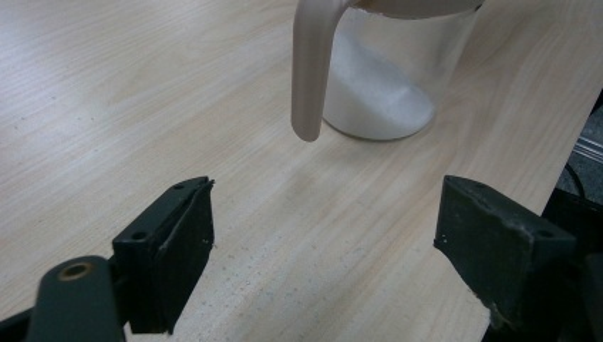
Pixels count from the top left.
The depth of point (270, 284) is 13.4 cm.
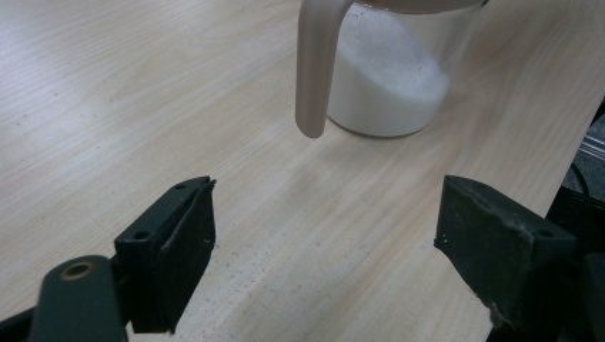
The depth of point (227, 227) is 14.9 cm.
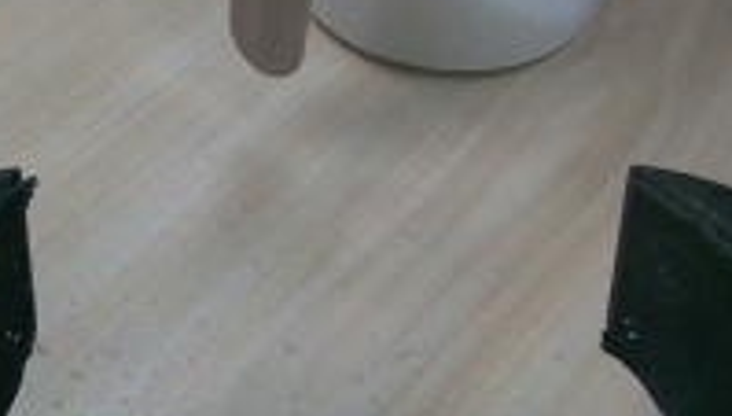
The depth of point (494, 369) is 15.3 cm.
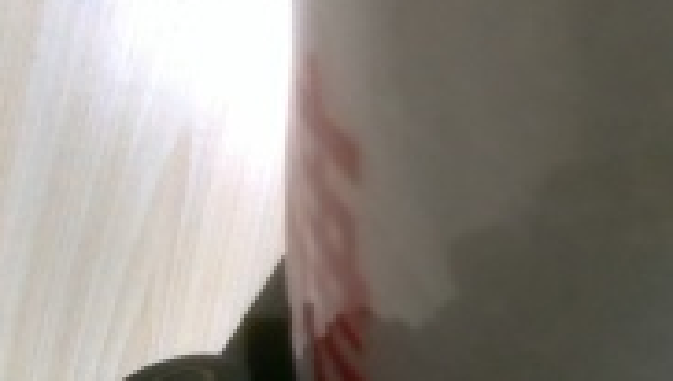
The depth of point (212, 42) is 26.9 cm.
